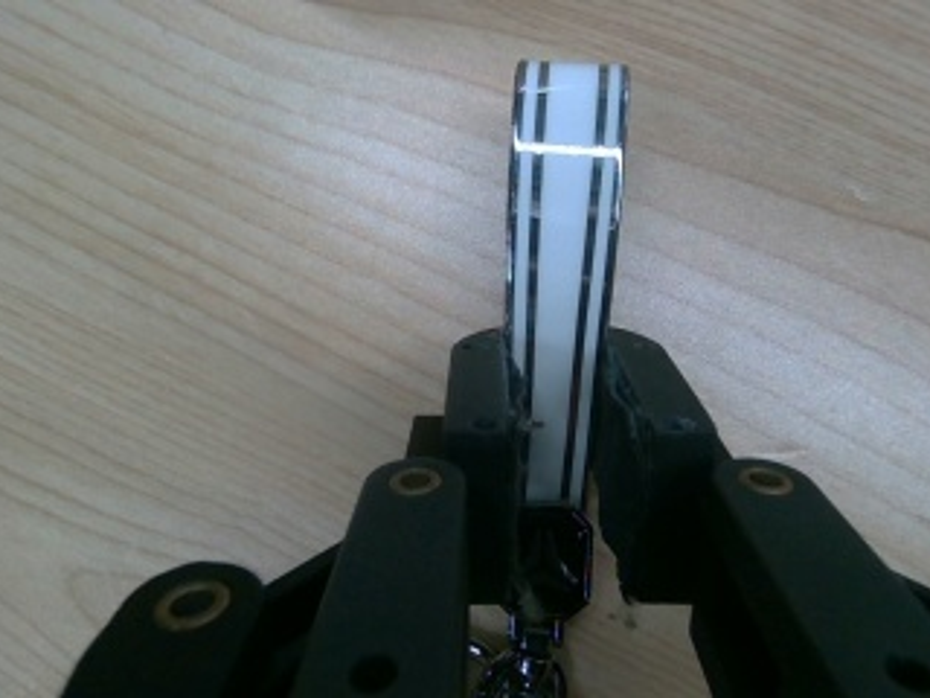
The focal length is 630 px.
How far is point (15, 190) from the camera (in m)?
0.12
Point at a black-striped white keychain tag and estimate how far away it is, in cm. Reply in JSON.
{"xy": [568, 111], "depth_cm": 8.0}
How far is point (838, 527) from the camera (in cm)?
6.3
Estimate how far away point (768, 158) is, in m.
0.12
